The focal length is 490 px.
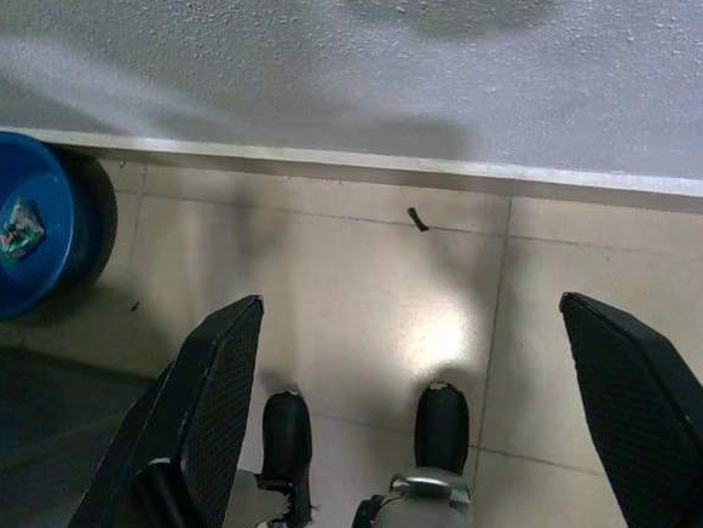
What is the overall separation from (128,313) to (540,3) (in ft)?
2.515

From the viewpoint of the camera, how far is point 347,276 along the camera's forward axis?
72.4cm

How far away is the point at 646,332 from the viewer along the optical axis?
0.085 m

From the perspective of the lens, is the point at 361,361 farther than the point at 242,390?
Yes

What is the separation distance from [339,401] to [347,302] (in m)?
0.144

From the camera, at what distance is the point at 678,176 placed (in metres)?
0.508

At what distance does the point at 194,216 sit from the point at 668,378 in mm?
785

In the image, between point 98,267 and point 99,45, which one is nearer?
point 99,45

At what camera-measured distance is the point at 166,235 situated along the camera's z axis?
80.5 cm

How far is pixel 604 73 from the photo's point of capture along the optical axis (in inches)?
12.33

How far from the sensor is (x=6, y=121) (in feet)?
2.364

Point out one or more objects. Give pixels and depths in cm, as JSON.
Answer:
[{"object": "beige tiled floor", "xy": [361, 290], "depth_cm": 71.7}, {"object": "pale skirting strip", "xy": [335, 161], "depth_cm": 61.4}]

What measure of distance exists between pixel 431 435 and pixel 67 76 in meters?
0.591

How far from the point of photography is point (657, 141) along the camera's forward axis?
1.381 feet

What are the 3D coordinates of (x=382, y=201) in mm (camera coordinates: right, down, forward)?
(46, -92, 718)

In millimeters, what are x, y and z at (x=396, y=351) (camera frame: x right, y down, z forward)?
(64, 125, 699)

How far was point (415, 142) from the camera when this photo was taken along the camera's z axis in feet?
1.730

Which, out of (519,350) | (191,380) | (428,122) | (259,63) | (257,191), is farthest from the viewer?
(257,191)
